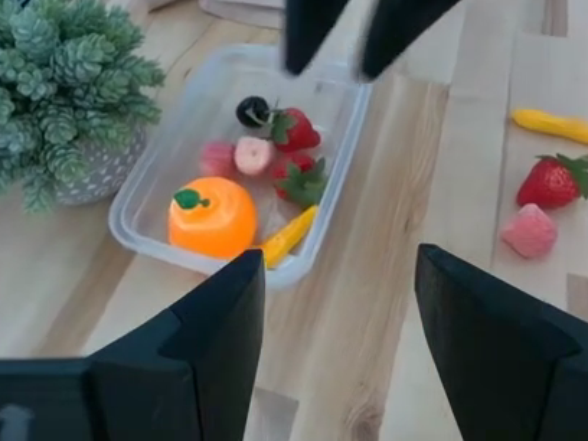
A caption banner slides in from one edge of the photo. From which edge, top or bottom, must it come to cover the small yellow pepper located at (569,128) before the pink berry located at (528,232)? Top.
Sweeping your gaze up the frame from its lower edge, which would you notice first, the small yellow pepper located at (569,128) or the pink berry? The pink berry.
